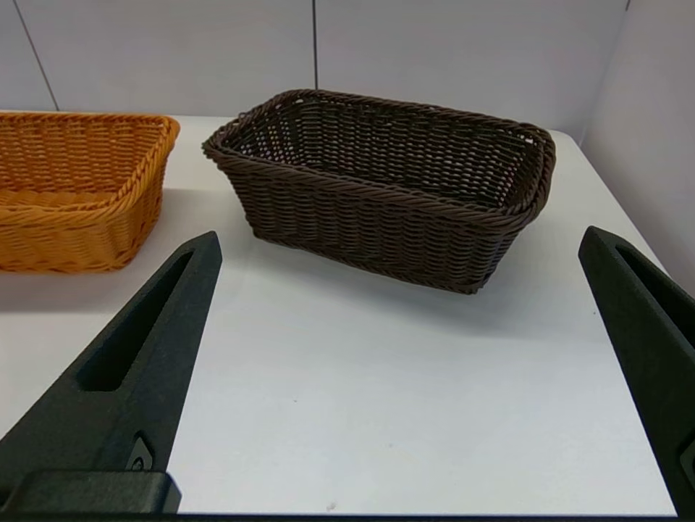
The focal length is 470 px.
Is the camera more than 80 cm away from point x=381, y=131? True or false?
false

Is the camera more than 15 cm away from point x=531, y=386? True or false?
true

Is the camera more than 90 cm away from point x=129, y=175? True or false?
false

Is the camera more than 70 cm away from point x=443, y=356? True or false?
false

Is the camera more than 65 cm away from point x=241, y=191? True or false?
false

